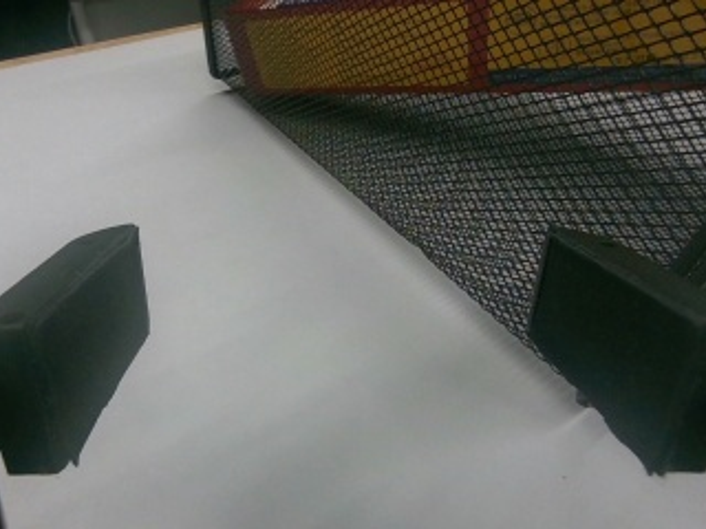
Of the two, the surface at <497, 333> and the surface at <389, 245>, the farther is the surface at <389, 245>.
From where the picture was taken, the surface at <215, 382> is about 168 mm away.
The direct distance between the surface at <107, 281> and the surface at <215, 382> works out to 97 mm.
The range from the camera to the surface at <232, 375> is 171 mm.
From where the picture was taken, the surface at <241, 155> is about 284 mm away.
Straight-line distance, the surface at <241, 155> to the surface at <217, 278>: 106 mm.
